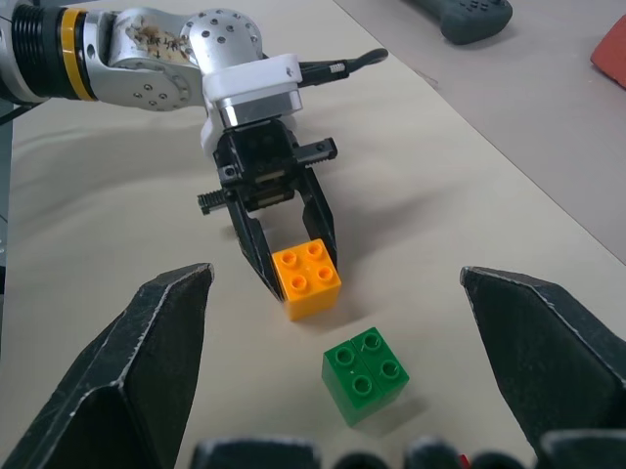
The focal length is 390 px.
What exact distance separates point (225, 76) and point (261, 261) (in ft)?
0.332

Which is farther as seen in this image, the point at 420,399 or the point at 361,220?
the point at 361,220

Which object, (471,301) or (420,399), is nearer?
(471,301)

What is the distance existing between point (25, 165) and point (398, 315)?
0.315 meters

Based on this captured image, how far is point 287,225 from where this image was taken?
0.277 metres

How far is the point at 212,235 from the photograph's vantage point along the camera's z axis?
0.890 ft

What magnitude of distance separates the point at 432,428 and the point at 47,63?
31.7 cm

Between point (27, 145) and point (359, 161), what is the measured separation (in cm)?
28.3

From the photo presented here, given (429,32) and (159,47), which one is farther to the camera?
(429,32)

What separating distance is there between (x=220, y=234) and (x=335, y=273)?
0.097 metres

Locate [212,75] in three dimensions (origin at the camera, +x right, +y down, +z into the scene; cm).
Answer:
(-5.0, -8.3, 20.1)

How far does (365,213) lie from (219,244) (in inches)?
4.17

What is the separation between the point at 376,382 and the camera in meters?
0.183

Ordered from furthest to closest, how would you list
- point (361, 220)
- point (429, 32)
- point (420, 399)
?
point (429, 32) > point (361, 220) > point (420, 399)

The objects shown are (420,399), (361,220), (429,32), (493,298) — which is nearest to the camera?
(493,298)

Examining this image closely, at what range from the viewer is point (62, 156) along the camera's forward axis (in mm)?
320

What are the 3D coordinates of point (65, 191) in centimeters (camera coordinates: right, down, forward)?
(-18.9, -3.4, 29.7)

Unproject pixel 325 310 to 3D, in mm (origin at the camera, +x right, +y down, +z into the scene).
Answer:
(10, 47, 238)

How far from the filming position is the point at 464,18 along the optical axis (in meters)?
0.423

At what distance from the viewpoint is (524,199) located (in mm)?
296

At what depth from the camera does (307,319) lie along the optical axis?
23.4cm

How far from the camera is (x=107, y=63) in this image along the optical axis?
24.9 centimetres

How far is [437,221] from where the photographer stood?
0.280 meters
